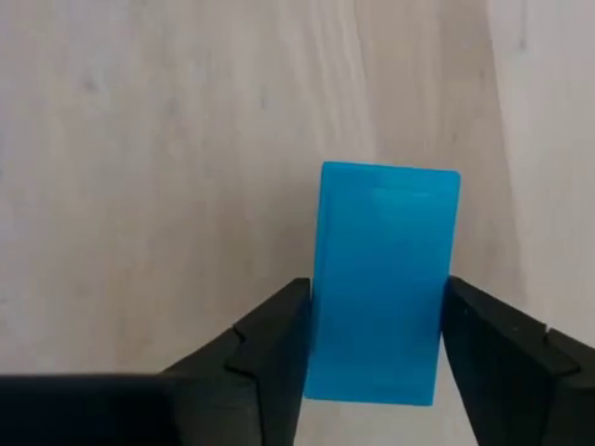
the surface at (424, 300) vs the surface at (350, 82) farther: surface at (350, 82)
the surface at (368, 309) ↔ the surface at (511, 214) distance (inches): 3
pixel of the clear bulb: not in this picture
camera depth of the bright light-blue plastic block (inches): 4
